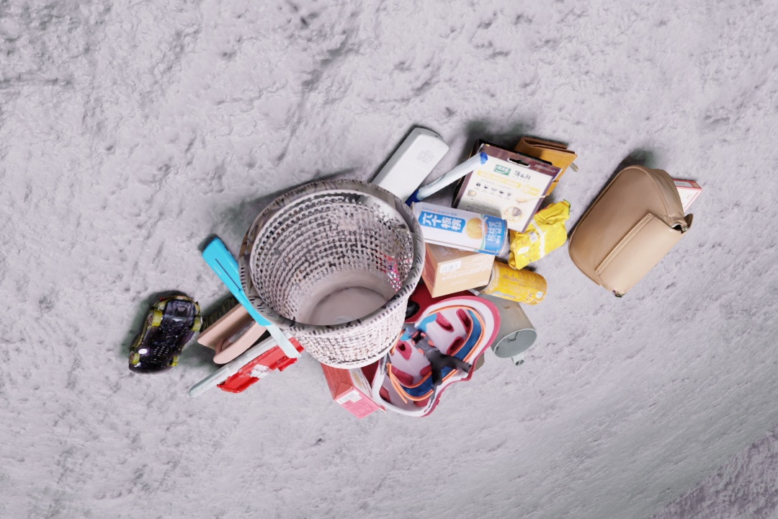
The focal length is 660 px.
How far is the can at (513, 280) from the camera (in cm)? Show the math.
Edges: (489, 278), (546, 292)
Actual span ≈ 10.0 cm
Span in the image = √((546 − 489)² + (292 − 278)²) = 59 px
Depth = focal length × actual span ÷ span in the image = 660 × 10.0 ÷ 59 = 111.9 cm
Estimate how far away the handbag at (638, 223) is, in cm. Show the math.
Edges: (672, 178), (585, 275)
Actual span ≈ 20.9 cm
Span in the image = √((672 − 585)² + (275 − 178)²) = 130 px
Depth = focal length × actual span ÷ span in the image = 660 × 20.9 ÷ 130 = 106.1 cm
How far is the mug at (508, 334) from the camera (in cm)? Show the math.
Edges: (504, 299), (518, 365)
Actual span ≈ 12.1 cm
Span in the image = √((518 − 504)² + (365 − 299)²) = 67 px
Depth = focal length × actual span ÷ span in the image = 660 × 12.1 ÷ 67 = 119.2 cm
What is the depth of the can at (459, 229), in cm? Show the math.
Edges: (413, 213), (507, 232)
Actual span ≈ 13.2 cm
Span in the image = √((507 − 413)² + (232 − 213)²) = 96 px
Depth = focal length × actual span ÷ span in the image = 660 × 13.2 ÷ 96 = 90.8 cm
